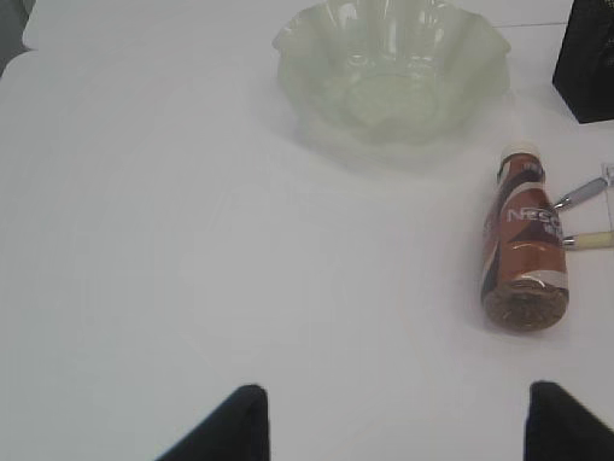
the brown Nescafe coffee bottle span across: 52 millimetres.
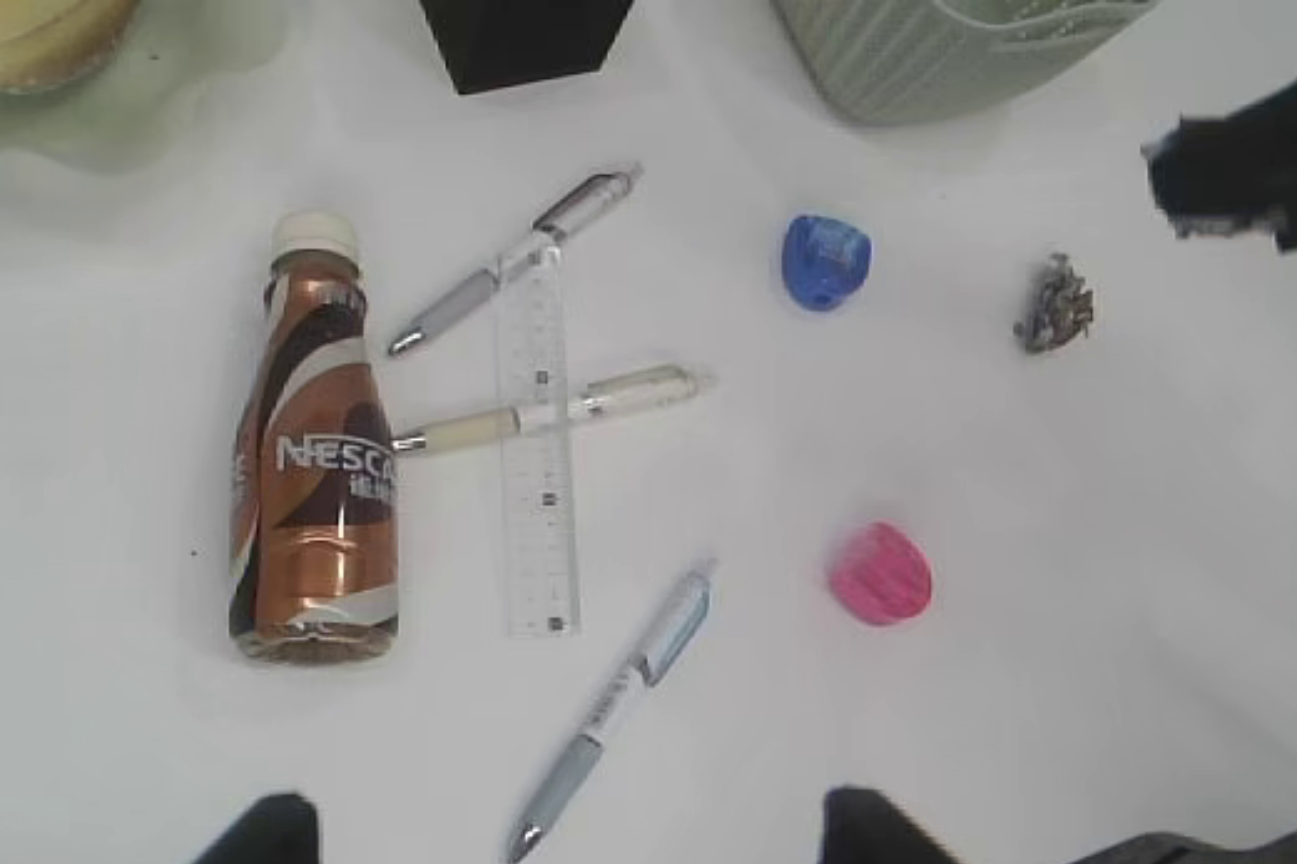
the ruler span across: 26 millimetres.
